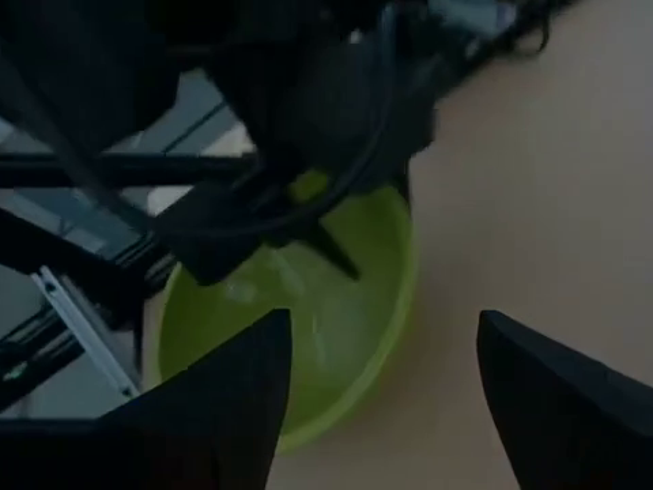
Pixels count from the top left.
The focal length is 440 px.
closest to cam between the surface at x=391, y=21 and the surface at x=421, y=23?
the surface at x=391, y=21
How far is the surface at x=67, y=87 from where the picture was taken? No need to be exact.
14 centimetres
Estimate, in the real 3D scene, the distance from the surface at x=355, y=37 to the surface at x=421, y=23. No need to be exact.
7 centimetres
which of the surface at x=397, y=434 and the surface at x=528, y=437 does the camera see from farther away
the surface at x=397, y=434
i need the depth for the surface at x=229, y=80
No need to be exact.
18 centimetres
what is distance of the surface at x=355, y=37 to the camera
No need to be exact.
16 centimetres
